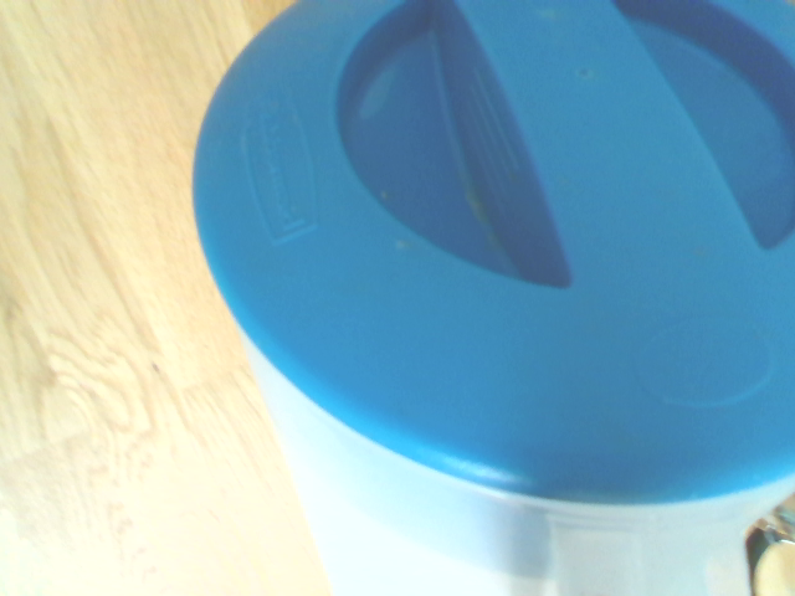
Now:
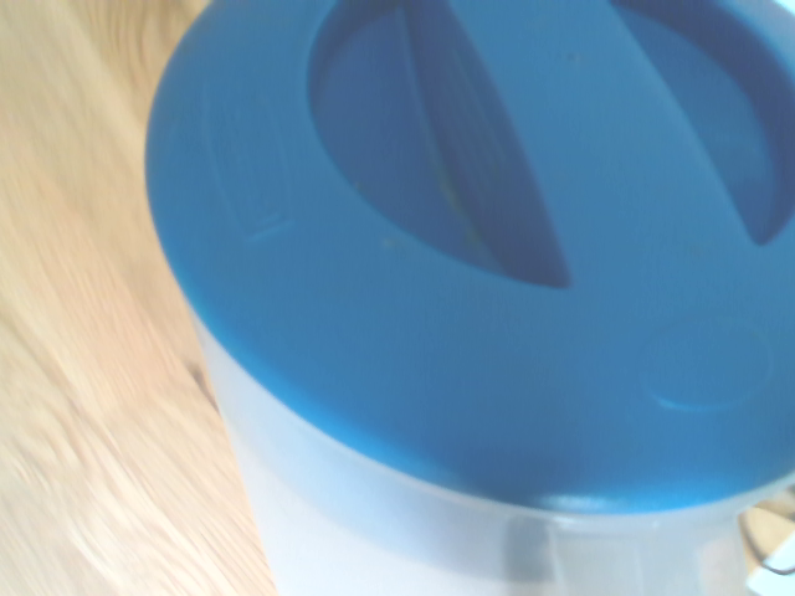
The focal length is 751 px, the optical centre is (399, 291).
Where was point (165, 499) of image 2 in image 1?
[224, 481]
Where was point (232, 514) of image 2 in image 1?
[289, 513]
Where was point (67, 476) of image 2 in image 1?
[132, 433]
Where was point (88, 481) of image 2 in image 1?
[152, 443]
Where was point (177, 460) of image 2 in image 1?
[243, 442]
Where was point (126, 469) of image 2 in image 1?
[191, 440]
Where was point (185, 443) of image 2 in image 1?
[255, 427]
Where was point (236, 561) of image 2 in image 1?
[283, 564]
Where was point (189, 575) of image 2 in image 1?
[232, 566]
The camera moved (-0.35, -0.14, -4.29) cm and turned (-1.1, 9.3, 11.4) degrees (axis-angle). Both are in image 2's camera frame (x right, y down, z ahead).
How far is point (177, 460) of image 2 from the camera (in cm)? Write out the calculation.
Same point in image 1: (243, 442)
Lens distortion: small
Without the rotation = (243, 442) rotated by (1.1, -9.3, -11.4) degrees = (146, 475)
Parallax in x = 146 − 177 = -31 px
Pixels from centre = 146 − 399 = -253 px
Depth = (focal length × move right − pixels from centre × move ahead) / parallax = (751 × (-0.35) − (-253) × (-4.29)) / (-31) = (-262.85 − 1085.37) / (-31) = -1348.22 / (-31) = 43.5 cm
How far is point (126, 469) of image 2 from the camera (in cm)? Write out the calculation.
Same point in image 1: (191, 440)
Lens distortion: small
Without the rotation = (191, 440) rotated by (1.1, -9.3, -11.4) degrees = (89, 486)
Parallax in x = 89 − 126 = -37 px
Pixels from centre = 89 − 399 = -310 px
Depth = (focal length × move right − pixels from centre × move ahead) / parallax = (751 × (-0.35) − (-310) × (-4.29)) / (-37) = (-262.85 − 1329.9) / (-37) = -1592.75 / (-37) = 43.0 cm
